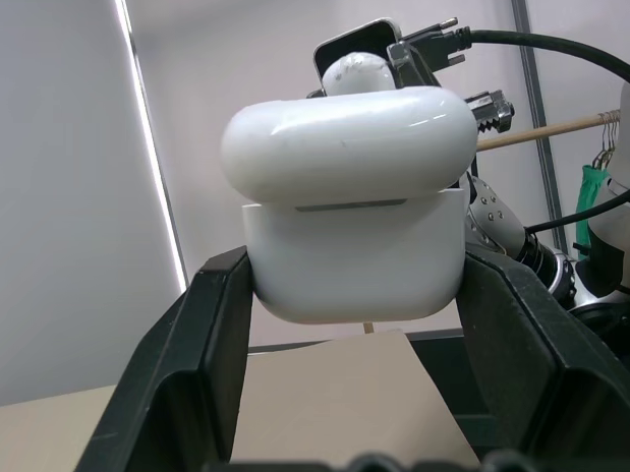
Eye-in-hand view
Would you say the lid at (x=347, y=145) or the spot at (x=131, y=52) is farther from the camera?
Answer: The spot at (x=131, y=52) is the more distant one.
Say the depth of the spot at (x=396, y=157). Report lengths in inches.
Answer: Roughly 2.8 in.
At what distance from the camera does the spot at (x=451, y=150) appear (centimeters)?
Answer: It's 7.2 cm away.
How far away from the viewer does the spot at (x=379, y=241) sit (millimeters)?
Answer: Estimated at 87 mm.
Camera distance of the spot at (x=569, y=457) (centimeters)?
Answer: Somewhere near 6.4 cm.
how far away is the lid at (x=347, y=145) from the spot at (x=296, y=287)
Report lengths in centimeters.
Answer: I'd say 3.5 cm.
